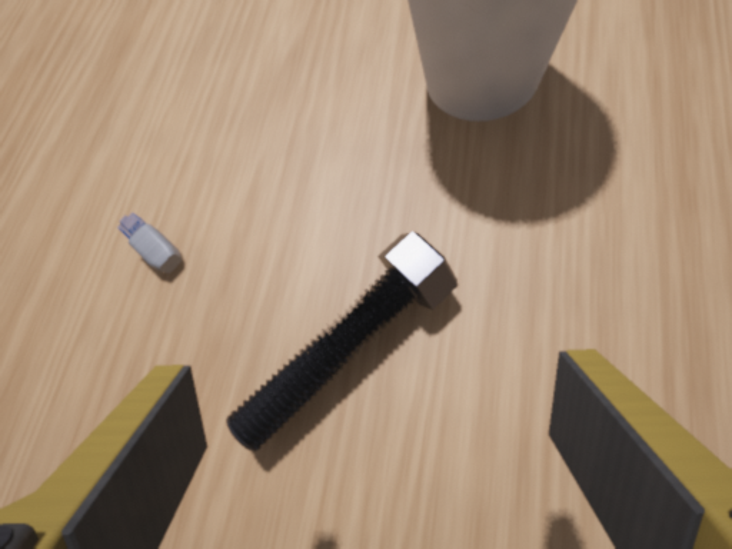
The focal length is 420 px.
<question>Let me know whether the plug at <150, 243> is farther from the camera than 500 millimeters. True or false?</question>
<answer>False</answer>
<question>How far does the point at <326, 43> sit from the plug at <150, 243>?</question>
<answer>roughly 163 millimeters</answer>
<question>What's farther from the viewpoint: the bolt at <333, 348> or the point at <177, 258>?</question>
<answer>It's the point at <177, 258>.</answer>
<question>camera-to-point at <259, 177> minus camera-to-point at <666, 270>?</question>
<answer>Around 54 millimeters deeper.</answer>
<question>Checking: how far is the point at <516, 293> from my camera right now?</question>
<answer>Its depth is about 194 millimeters.</answer>
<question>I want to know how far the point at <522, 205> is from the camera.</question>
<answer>The point at <522, 205> sits about 208 millimeters away.</answer>
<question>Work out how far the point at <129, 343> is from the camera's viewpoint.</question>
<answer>It's roughly 220 millimeters from the lens.</answer>
